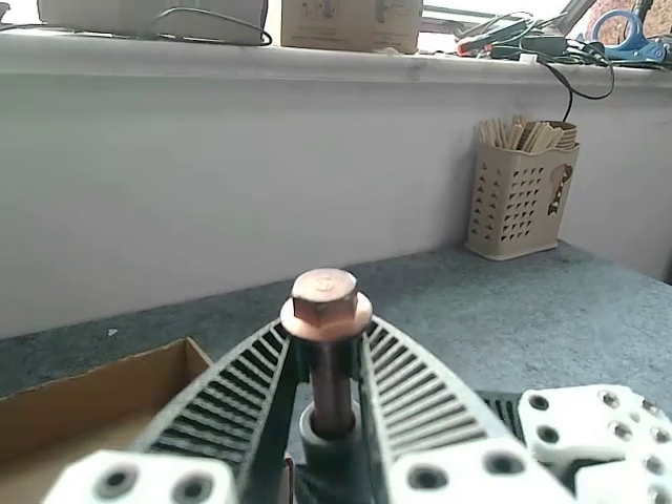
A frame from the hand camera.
For this image, determine the depth of the copper bolt at pixel x=327, y=299. (in cm) Leave out the unit. 11.7
For this image, determine the depth of the point at x=436, y=415. (in cm) Leave out the unit. 8.9
For this image, determine the depth of the point at x=482, y=82. (in cm) Leave out the unit. 58.8
For this image, determine the depth of the point at x=208, y=138. (in cm) Leave out the unit. 47.3
For this image, determine the depth of the point at x=214, y=302. (in cm) Leave out the unit. 52.7
For this image, determine the depth of the point at x=372, y=426. (in cm) Leave out the unit. 9.1
From this vantage point, how far off is the point at x=251, y=26 (cm)? Leave out the unit. 42.1
What depth does the camera see the point at x=221, y=469 at (cm)? Leave out the unit. 7.4
